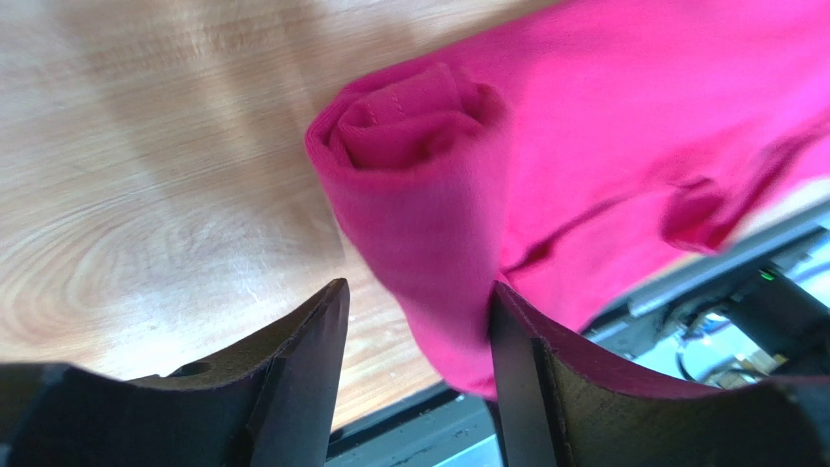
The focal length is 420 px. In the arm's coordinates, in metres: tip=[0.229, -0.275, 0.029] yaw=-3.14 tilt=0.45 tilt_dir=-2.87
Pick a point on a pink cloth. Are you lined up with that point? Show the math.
Pink cloth: pixel (563, 151)
Going straight down, the gripper lands at: (418, 291)
Offset right in the picture ≈ 0.071 m
Offset up in the picture ≈ 0.028 m
Picture right, in the arm's axes = (cos(yaw), sin(yaw)) = (cos(-3.14), sin(-3.14)) = (-1.000, -0.002)
Picture up, in the arm's axes = (-sin(yaw), cos(yaw)) = (0.002, -1.000)
Move = offset right × picture right + offset up × picture up = 0.071 × (-1.000, -0.002) + 0.028 × (0.002, -1.000) = (-0.071, -0.028) m
New position = tip + move = (0.229, -0.275) + (-0.071, -0.028) = (0.158, -0.303) m
Length of the move = √((-0.071)² + (-0.028)²) = 0.076 m
Lined up (within 0.02 m)? 0.076 ≥ 0.02, so no
